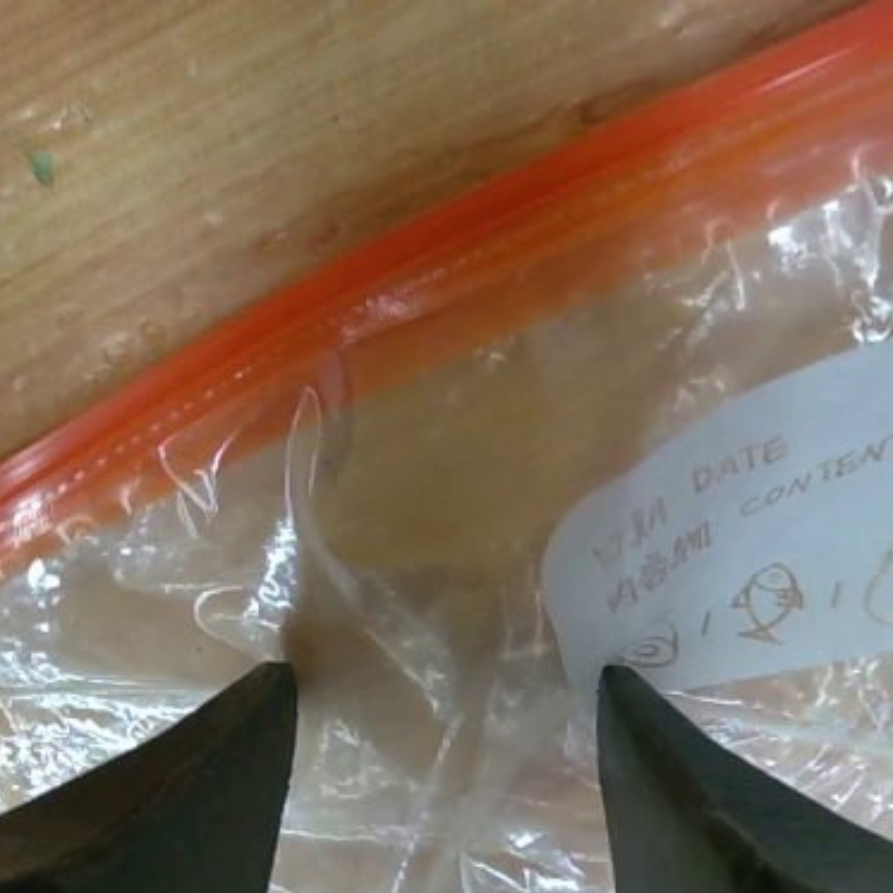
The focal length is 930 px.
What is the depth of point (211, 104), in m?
0.118
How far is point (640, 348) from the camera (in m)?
0.129
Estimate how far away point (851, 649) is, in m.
0.148
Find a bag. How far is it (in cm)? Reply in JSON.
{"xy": [817, 401], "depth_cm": 13.1}
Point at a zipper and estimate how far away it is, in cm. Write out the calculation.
Location: (891, 82)
Edges: (458, 199), (517, 325)
Span in the image = sqrt((517 - 458)^2 + (325 - 199)^2) = 139 px
Physical span: about 1.8 cm
Depth = focal length * physical span / span in the image = 930 * 1.8 / 139 = 12.0 cm
